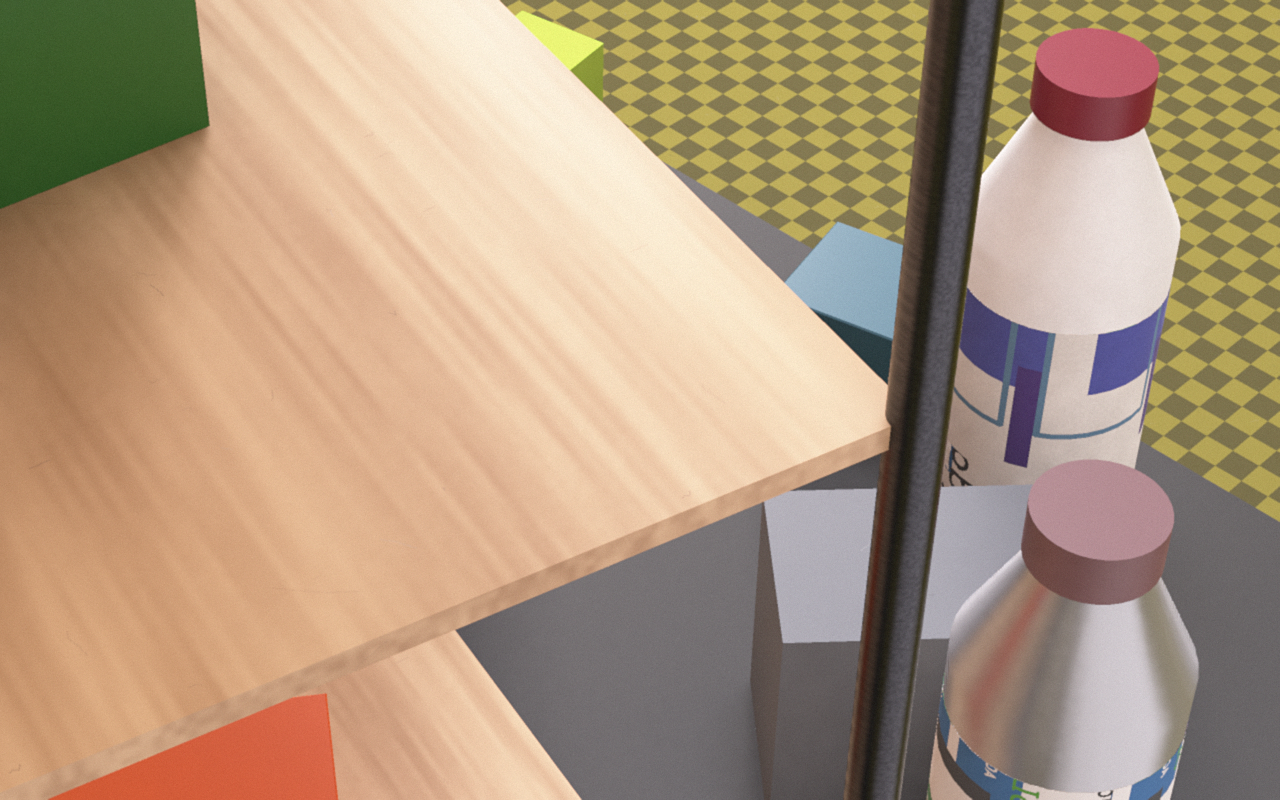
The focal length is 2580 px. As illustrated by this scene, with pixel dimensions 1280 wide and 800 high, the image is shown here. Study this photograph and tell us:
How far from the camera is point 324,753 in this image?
0.579 meters

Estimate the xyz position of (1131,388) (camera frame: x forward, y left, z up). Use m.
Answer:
(0.673, -0.128, 0.003)

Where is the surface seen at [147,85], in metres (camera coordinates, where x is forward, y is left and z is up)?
(0.478, 0.091, 0.058)

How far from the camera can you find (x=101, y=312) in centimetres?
45.1

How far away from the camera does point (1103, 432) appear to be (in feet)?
2.223

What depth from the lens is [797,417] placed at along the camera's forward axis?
1.424 feet

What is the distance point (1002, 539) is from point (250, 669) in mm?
284

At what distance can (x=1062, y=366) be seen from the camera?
2.162 ft

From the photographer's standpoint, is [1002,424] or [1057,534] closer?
[1057,534]

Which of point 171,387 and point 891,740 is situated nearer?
point 171,387

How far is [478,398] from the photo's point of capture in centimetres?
43.6

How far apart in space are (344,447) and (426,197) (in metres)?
0.069

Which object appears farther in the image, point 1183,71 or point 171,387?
point 1183,71

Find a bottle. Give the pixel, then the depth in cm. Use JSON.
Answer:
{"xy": [1071, 653], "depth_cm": 53.7}

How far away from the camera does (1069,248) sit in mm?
639

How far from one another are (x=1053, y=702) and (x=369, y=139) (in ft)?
0.607

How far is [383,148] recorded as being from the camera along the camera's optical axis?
19.25 inches

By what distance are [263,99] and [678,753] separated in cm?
24.1
